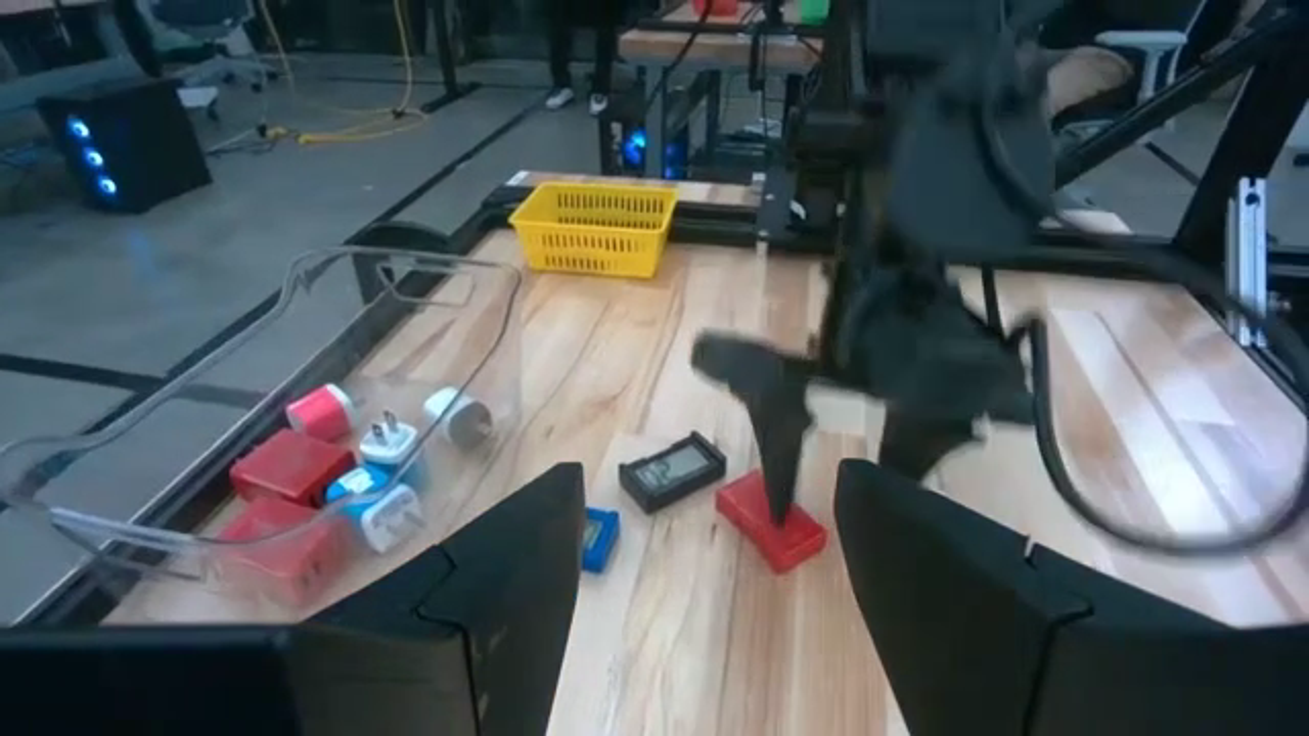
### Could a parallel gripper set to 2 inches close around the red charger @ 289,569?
no

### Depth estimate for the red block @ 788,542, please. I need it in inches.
14.8 inches

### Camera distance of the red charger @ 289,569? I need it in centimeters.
33.8 centimeters

